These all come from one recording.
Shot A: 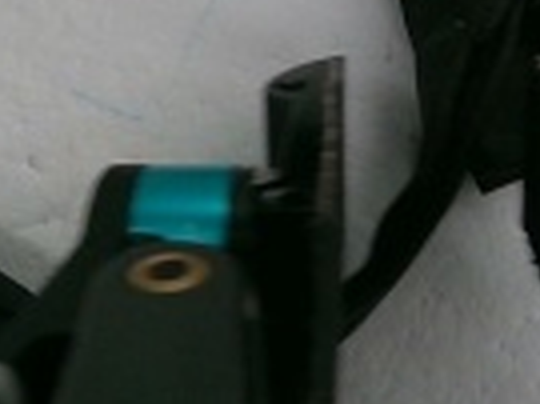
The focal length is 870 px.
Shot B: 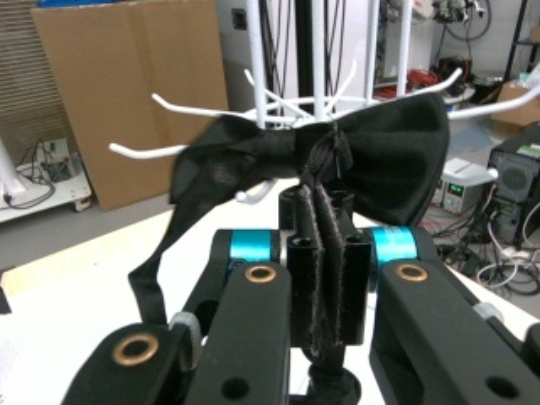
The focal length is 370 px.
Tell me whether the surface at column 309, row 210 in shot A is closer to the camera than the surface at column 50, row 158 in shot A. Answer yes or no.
Yes
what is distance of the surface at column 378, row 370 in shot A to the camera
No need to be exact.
0.12 m
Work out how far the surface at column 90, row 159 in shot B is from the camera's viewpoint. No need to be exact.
1.72 m
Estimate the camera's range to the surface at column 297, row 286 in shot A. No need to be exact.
0.08 m
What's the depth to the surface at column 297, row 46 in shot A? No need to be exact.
0.12 m
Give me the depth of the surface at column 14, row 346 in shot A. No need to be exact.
0.07 m
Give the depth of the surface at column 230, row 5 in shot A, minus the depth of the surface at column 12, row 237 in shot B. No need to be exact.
-1.57 m
